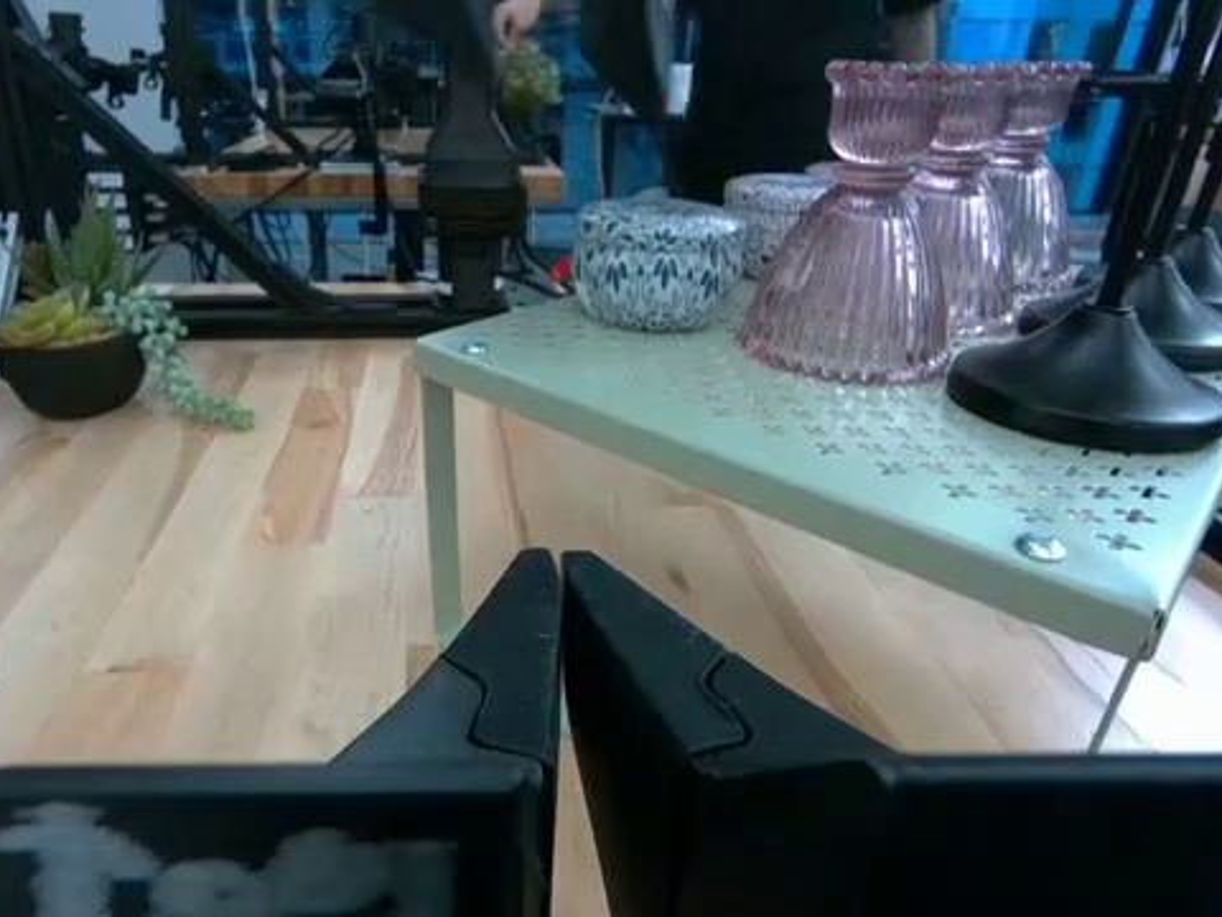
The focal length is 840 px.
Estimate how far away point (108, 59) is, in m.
1.973
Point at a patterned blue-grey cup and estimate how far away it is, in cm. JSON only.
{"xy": [655, 245], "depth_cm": 28.2}
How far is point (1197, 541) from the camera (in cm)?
17.1
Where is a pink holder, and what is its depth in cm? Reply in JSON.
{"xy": [846, 314], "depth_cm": 25.4}
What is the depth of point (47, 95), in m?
0.638
